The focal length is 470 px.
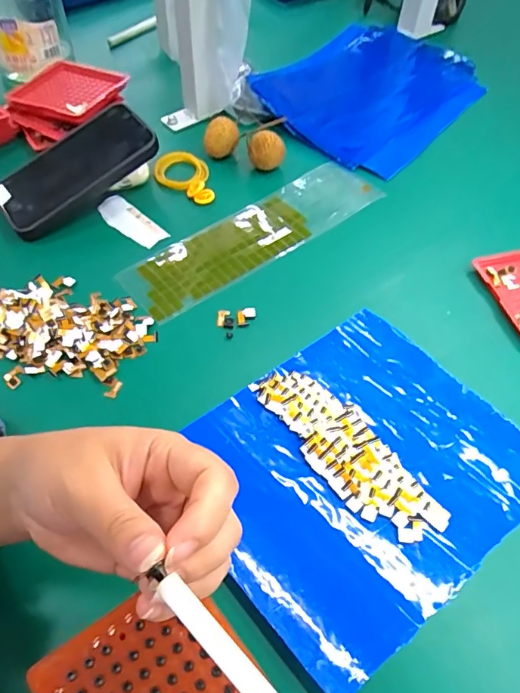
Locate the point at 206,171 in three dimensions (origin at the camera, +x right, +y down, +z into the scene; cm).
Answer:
(-5.8, -17.3, 52.7)

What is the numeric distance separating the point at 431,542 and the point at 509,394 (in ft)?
0.48

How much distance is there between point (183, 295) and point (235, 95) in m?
0.28

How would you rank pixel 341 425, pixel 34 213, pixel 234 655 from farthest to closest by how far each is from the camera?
pixel 34 213
pixel 341 425
pixel 234 655

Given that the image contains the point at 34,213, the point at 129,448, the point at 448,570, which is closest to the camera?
the point at 129,448

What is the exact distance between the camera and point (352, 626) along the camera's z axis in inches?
10.18

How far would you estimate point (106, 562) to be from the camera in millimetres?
195

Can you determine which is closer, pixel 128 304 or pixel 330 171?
pixel 128 304

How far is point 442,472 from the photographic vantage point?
32.2 cm

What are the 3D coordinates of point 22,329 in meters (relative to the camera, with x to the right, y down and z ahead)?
(-0.192, -0.011, 0.372)

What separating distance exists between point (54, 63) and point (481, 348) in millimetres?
562

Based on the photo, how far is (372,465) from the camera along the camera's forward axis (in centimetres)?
32.0

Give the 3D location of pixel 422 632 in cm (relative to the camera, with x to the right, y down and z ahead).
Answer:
(9.6, 16.8, 25.7)

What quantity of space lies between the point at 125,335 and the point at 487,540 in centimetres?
30.0

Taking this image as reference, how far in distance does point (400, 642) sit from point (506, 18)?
81.2 centimetres

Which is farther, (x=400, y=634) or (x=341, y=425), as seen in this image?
(x=341, y=425)

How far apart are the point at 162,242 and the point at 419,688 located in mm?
400

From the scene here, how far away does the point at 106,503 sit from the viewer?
16.2cm

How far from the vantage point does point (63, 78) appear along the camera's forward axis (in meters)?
0.58

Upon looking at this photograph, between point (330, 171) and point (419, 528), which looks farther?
point (330, 171)

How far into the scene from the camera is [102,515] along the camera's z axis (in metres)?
0.16

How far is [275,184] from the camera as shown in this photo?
527 millimetres

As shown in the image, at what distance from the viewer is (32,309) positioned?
15.34 inches
